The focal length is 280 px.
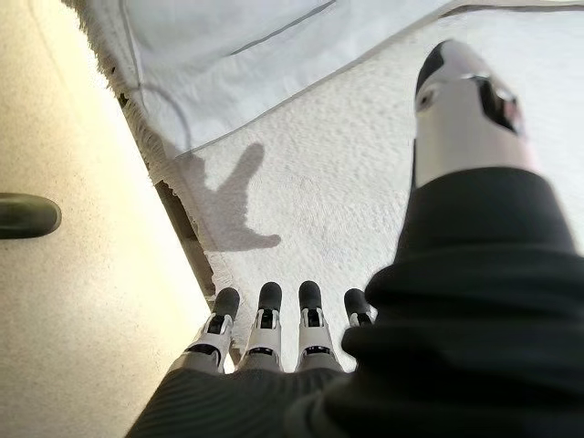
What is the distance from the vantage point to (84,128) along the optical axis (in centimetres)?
37.0

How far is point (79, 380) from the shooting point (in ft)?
1.193

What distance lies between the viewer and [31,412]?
0.340 meters

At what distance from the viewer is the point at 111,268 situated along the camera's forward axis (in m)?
0.383

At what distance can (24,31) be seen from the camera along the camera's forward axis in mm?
341

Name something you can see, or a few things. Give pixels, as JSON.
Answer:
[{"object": "blanket", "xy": [347, 182]}]

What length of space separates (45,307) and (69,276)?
47 millimetres

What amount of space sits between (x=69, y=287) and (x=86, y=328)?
58 millimetres

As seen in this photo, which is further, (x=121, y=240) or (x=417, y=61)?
(x=121, y=240)

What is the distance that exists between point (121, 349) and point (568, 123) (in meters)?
0.549

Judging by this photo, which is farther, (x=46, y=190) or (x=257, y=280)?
(x=46, y=190)

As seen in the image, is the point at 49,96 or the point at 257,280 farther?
the point at 49,96

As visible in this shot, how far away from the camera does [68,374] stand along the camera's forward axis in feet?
1.178

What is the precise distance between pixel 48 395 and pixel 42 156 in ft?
1.011

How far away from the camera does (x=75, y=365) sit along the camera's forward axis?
36.2 cm

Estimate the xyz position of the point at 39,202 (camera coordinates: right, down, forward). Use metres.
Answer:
(-0.317, -0.024, 0.351)

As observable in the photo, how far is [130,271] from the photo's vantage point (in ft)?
1.289

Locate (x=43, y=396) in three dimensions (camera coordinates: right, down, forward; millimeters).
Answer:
(-312, 226, 346)
